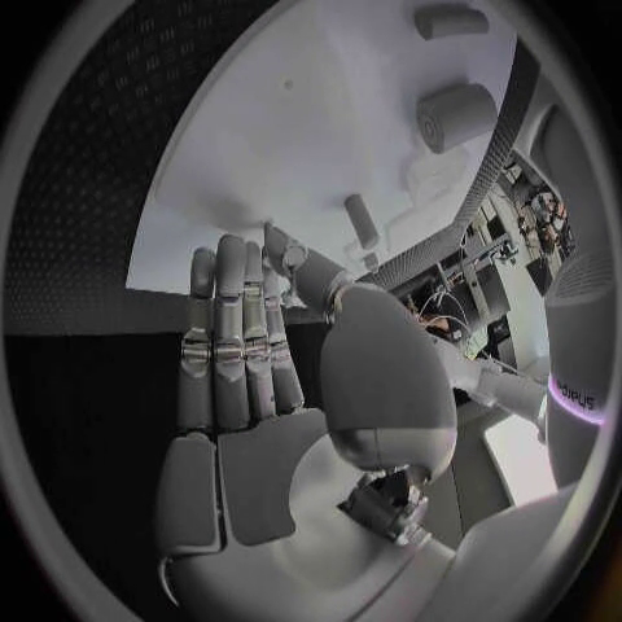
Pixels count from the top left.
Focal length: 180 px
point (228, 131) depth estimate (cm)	6.6
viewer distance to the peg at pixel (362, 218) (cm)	12.7
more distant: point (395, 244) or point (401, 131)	point (395, 244)
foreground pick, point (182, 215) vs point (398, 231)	point (182, 215)
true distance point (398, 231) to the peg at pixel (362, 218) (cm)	15.2
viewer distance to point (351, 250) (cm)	24.5
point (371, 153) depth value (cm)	10.8
